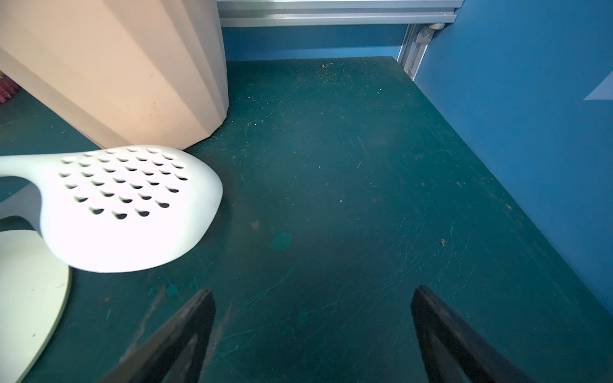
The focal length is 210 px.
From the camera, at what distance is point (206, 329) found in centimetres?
9.1

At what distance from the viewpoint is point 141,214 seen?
0.472ft

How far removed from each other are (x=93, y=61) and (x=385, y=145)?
27.4 cm

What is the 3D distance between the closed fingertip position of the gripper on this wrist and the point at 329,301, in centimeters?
7.4

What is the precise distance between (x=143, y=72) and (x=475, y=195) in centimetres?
32.1

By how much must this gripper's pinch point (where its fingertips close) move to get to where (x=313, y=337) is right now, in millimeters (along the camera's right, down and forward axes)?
(-1, 49, 51)

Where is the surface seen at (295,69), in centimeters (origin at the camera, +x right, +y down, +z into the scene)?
(-1.9, -17.5, 36.8)

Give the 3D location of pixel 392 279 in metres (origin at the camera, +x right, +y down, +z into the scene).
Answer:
(0.068, 0.074, 0.170)

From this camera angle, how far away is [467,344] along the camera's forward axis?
0.066 metres

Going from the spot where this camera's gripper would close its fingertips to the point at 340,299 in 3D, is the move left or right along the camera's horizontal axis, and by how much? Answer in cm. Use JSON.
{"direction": "right", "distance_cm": 2.0}

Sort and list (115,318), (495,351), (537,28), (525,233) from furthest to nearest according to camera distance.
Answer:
1. (537,28)
2. (525,233)
3. (115,318)
4. (495,351)

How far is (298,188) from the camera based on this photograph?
0.721 ft

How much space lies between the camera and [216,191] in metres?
0.179

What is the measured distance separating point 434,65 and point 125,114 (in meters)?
0.442

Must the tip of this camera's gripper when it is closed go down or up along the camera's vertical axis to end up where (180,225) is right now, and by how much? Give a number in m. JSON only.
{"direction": "up", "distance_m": 0.021}

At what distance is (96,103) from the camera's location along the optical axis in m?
0.174

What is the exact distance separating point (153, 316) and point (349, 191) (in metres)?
0.184

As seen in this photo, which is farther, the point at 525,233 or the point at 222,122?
the point at 222,122

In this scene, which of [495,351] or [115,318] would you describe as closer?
[495,351]

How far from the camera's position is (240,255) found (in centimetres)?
17.7

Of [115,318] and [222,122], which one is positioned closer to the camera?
[115,318]

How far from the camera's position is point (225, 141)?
25.6 cm

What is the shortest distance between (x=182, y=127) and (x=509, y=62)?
375mm

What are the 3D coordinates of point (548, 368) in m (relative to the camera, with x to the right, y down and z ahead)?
(0.157, 0.116, 0.140)

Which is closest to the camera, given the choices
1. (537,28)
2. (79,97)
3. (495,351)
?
(495,351)

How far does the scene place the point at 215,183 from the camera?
0.600ft

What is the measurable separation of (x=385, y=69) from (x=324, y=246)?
331 millimetres
